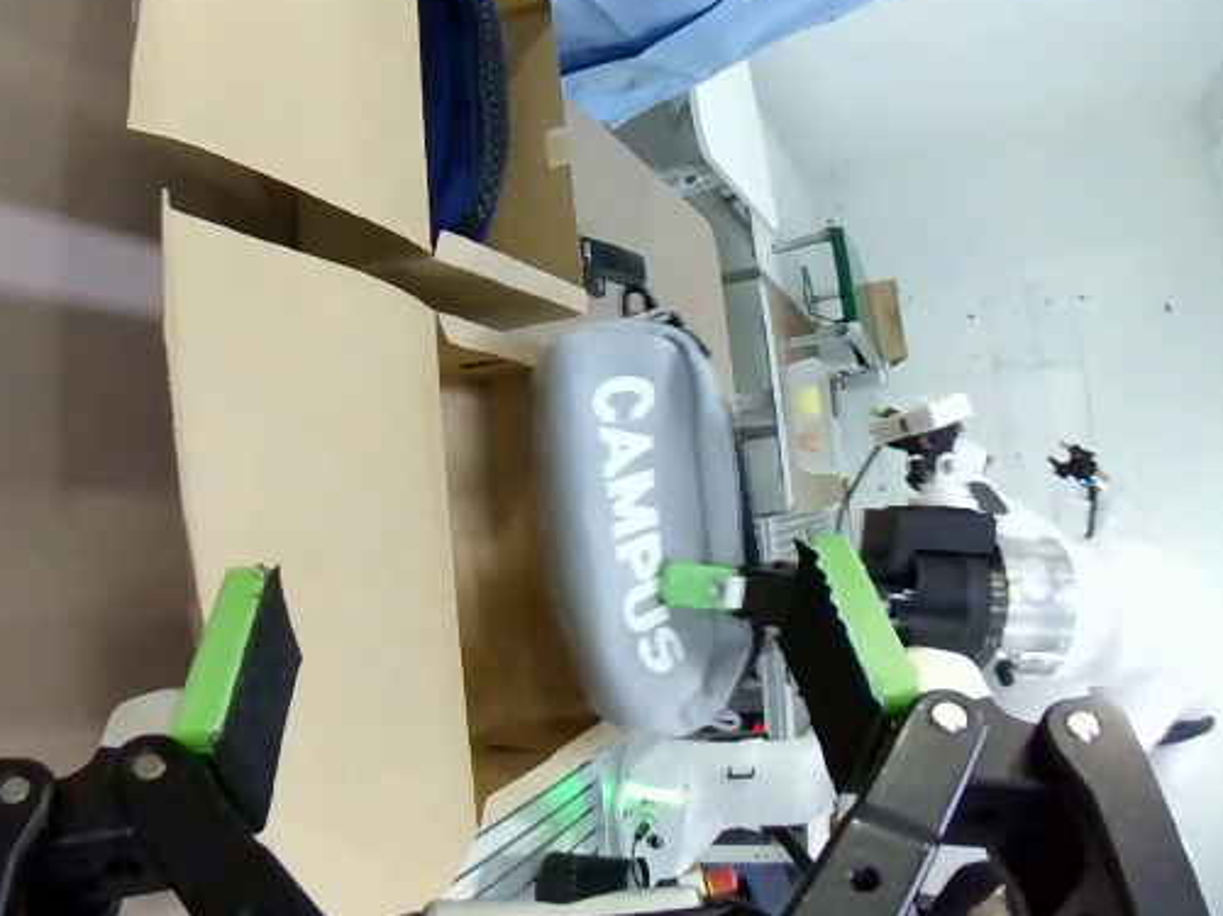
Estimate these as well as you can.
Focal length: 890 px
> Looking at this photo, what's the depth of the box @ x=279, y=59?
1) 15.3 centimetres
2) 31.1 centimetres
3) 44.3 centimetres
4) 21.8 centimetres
2)
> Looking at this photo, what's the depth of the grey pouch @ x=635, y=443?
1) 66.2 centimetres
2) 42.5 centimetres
2)
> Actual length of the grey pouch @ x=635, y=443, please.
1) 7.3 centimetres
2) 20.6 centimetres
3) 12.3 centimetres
2)
